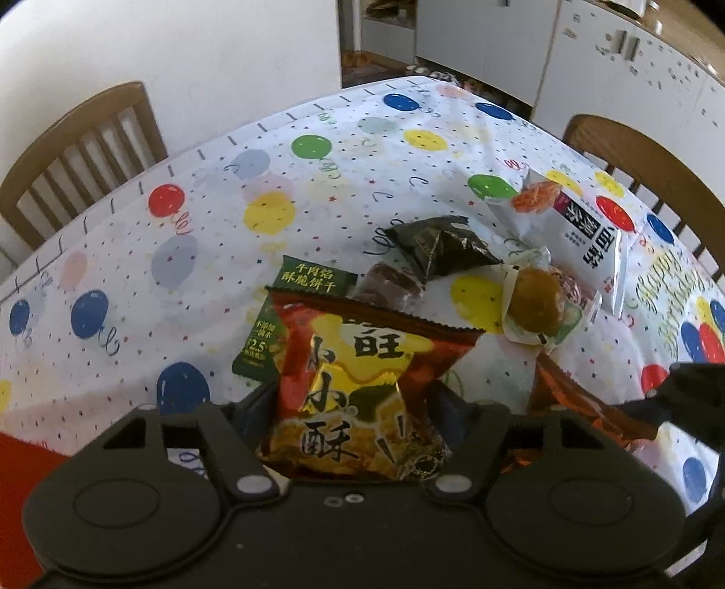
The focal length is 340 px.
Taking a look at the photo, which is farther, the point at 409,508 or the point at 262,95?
the point at 262,95

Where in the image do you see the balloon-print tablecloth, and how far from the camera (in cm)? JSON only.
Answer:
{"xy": [203, 236], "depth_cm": 25.1}

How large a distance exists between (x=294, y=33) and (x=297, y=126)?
0.791 metres

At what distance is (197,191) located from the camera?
28.3 centimetres

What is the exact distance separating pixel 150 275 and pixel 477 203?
27.6cm

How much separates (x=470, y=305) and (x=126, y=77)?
971 millimetres

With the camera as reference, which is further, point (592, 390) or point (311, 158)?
point (311, 158)

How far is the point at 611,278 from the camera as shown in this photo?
197 mm

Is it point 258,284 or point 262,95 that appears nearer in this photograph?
point 258,284

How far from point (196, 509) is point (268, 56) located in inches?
43.97

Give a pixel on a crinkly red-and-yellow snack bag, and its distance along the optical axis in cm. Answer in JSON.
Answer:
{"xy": [362, 384], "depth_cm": 12.0}

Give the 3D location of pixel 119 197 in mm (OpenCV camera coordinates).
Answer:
(-259, -122, 290)

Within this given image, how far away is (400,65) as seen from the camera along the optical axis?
208.3 cm

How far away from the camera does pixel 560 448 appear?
6.4 centimetres

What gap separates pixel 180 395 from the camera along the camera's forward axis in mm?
185

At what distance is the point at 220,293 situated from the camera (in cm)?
22.3

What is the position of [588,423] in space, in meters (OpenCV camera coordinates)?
(0.065, 0.033, 0.075)

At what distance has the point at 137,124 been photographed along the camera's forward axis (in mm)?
615

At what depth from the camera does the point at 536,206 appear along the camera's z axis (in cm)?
21.1
